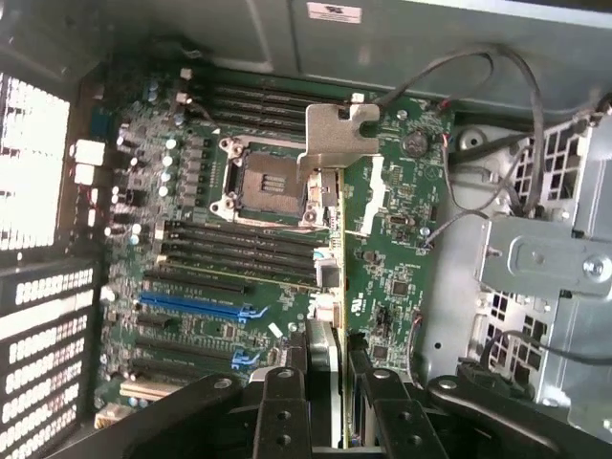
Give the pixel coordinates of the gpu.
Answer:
(332, 229)

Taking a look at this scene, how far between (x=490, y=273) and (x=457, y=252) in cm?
9.5

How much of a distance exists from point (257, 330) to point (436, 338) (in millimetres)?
162

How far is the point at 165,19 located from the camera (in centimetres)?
26.0

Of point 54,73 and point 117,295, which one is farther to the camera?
point 117,295

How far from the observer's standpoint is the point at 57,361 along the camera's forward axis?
0.29 meters

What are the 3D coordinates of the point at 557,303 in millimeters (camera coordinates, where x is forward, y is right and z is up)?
(245, 166, -46)

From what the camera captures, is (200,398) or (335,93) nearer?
(200,398)

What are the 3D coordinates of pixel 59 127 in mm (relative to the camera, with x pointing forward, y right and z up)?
(287, -189, 82)

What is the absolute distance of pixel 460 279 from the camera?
0.34 m

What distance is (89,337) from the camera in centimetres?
33.3

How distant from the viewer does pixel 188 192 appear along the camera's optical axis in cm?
32.4

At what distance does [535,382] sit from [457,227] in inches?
5.35

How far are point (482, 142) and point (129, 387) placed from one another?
37.9 cm

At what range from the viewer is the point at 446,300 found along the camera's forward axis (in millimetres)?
339

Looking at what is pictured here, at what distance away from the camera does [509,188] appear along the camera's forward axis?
1.063 feet

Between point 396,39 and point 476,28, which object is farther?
point 396,39

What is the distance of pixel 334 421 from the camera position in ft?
0.40

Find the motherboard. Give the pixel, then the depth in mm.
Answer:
(392,263), 325 mm
